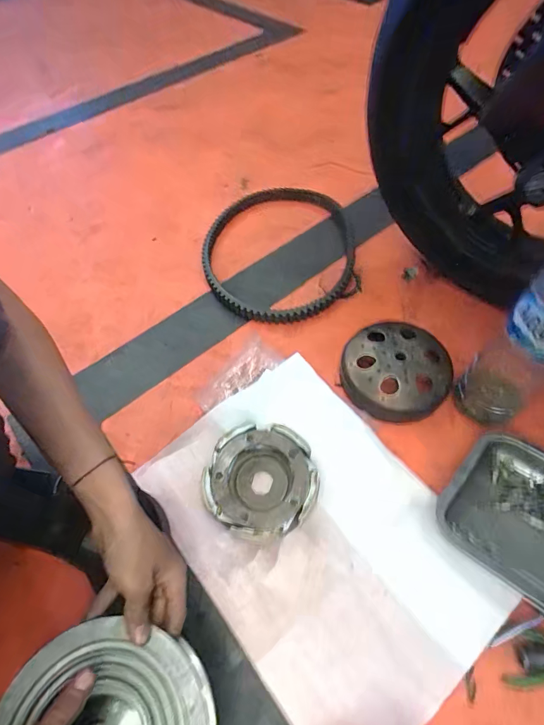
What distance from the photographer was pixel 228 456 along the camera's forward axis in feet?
1.63

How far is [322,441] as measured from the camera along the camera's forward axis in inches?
19.63

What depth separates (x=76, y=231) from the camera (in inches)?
33.76

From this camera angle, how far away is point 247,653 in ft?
1.33

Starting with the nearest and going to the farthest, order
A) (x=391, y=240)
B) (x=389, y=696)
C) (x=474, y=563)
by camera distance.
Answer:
(x=389, y=696), (x=474, y=563), (x=391, y=240)

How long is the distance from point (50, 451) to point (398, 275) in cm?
61.6

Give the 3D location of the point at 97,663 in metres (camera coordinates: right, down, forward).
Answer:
(-0.153, 0.263, 0.334)

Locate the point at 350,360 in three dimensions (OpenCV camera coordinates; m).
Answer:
(0.113, -0.003, 0.552)

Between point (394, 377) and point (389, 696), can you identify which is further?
point (394, 377)

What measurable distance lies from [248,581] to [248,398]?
229mm

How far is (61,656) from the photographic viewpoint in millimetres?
336

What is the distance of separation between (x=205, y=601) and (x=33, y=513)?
22.2cm

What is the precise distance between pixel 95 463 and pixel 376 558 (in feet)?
1.07

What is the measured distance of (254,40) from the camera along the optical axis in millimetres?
1301

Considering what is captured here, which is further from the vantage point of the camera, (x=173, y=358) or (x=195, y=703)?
(x=173, y=358)

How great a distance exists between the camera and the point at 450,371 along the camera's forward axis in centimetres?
54.2

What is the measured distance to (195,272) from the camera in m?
0.75

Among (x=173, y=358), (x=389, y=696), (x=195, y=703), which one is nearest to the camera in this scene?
(x=195, y=703)

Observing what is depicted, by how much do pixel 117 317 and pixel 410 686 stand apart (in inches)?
25.91

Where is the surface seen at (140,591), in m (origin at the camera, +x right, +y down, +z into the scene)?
(-0.111, 0.192, 0.321)

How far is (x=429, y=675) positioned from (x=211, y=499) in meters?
0.29

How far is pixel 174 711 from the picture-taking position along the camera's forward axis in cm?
31.4
